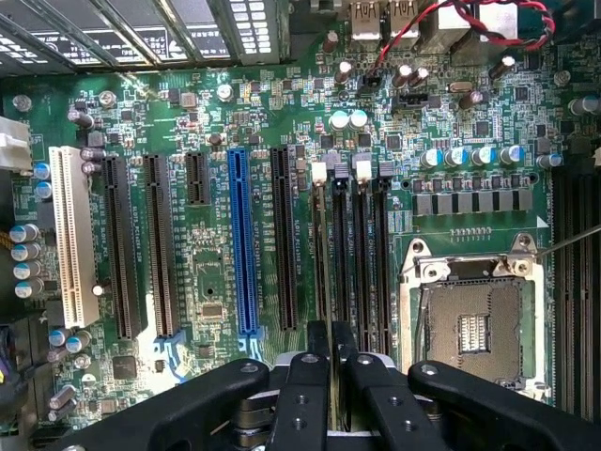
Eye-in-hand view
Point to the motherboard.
(211, 272)
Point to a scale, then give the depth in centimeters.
no scale visible
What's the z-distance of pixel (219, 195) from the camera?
18.8 cm
